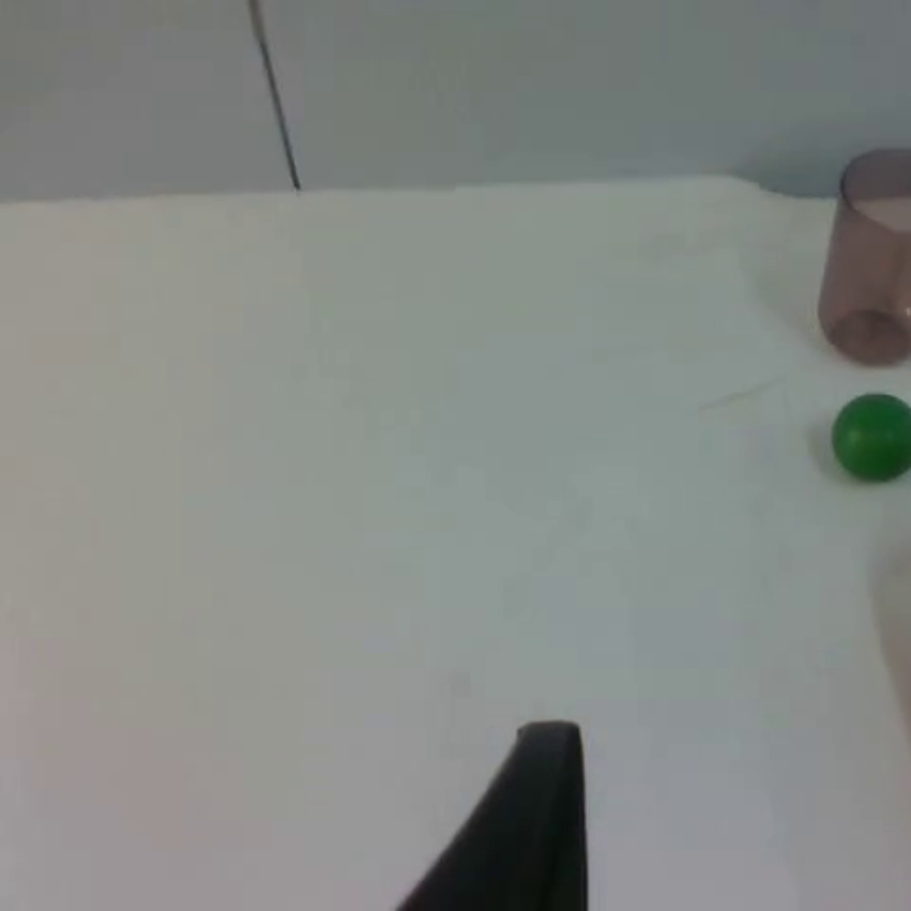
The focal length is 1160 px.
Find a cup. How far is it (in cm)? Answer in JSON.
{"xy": [908, 204], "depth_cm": 64.1}
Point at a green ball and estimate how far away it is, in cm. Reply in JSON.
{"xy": [875, 431], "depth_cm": 58.9}
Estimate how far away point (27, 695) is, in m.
0.514
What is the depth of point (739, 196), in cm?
76.9
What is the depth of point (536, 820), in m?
0.123
